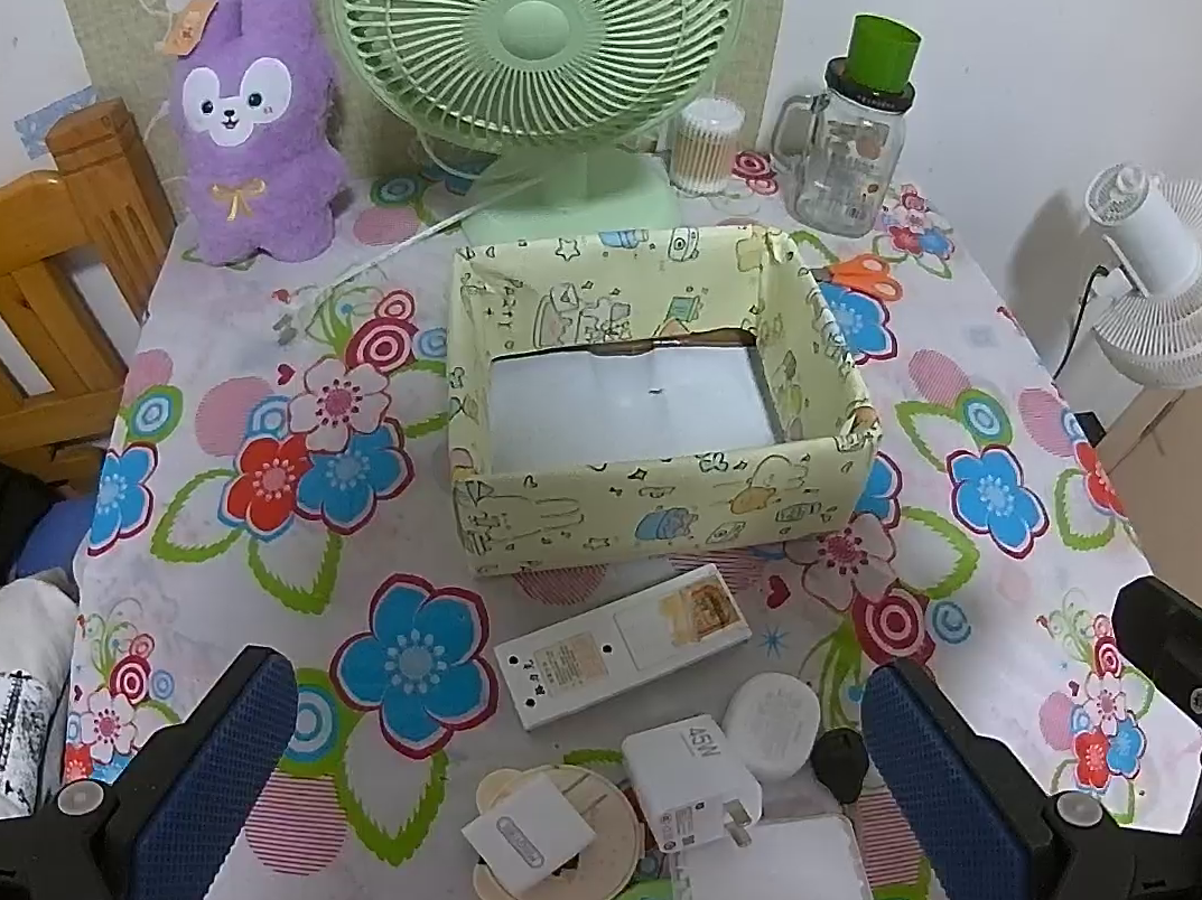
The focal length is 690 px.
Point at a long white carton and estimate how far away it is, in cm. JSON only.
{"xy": [622, 647], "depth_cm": 32.4}
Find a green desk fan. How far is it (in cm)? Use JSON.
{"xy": [538, 24], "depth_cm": 28.7}
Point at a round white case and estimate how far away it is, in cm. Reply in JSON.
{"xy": [776, 723], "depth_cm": 30.1}
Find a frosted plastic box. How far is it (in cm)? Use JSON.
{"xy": [771, 893], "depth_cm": 23.8}
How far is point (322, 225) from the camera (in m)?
0.492
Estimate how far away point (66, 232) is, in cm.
47.4
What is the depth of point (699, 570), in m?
0.347
